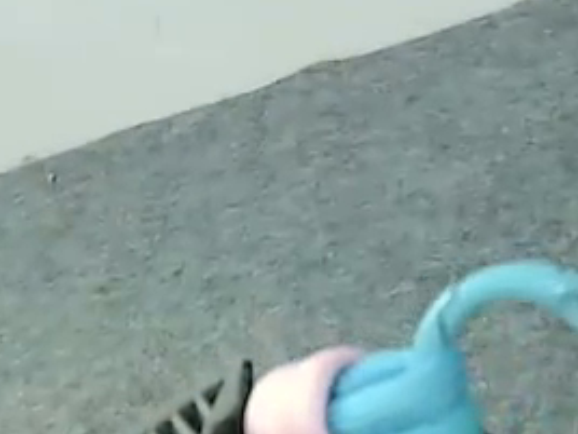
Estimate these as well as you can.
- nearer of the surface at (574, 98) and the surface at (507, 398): the surface at (507, 398)
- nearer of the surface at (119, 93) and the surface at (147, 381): the surface at (147, 381)
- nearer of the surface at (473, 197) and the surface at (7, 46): the surface at (473, 197)
